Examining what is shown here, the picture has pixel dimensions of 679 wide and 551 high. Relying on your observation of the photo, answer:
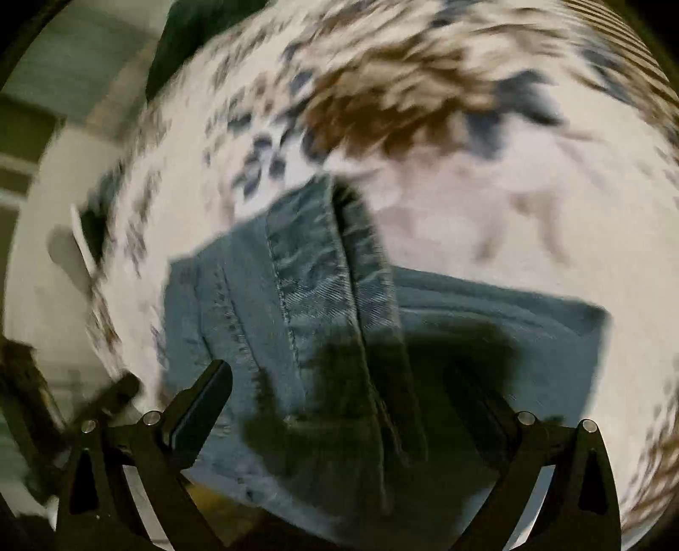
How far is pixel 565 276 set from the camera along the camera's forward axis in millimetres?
109

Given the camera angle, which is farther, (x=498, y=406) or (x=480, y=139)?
(x=480, y=139)

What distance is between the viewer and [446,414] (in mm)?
137

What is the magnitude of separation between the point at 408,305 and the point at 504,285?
0.192 feet

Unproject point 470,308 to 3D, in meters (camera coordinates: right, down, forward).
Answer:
(0.072, 0.010, 0.137)

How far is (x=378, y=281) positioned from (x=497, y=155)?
115 mm

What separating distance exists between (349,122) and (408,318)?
16.2cm

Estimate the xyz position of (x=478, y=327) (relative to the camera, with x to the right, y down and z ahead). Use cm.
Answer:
(7.6, 2.1, 13.4)

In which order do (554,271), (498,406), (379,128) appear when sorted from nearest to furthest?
(498,406), (554,271), (379,128)

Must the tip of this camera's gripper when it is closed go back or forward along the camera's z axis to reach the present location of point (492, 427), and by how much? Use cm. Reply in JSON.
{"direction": "back", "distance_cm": 6.0}

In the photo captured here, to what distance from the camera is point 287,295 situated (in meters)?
0.182

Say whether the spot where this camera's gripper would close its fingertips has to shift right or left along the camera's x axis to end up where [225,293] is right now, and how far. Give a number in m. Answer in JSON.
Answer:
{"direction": "left", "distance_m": 0.109}

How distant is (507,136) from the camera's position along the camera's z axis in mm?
126

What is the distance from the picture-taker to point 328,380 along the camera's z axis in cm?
16.7

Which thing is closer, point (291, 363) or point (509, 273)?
point (509, 273)

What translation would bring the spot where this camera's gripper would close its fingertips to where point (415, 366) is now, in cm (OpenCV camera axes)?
(4.2, 0.9, 1.8)

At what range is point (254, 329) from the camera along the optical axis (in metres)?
0.201

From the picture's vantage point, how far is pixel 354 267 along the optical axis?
16.4 cm

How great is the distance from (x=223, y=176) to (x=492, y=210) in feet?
0.879

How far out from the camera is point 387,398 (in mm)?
151

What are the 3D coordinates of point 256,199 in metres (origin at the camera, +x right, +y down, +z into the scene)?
(-0.079, -0.084, 0.222)

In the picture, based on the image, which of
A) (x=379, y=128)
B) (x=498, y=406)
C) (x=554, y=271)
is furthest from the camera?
(x=379, y=128)

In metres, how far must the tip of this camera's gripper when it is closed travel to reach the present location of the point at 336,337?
0.037

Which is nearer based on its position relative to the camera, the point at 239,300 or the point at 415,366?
the point at 415,366

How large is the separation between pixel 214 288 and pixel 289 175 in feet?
0.420

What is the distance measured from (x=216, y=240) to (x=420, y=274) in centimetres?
19.6

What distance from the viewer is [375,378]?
0.510ft
